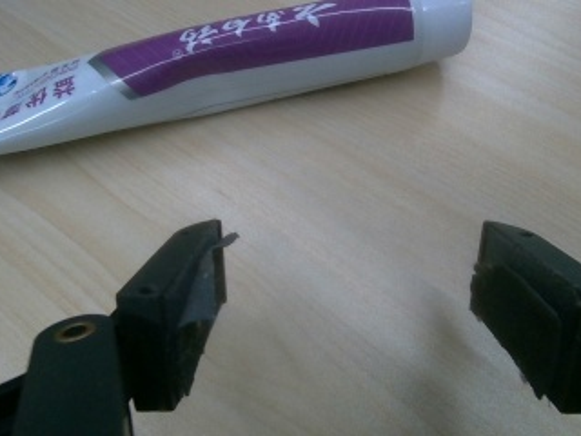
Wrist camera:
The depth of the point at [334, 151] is 15.0 cm.
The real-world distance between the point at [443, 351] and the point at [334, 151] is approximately 7.9 cm.
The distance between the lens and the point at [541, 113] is 15.2 cm.
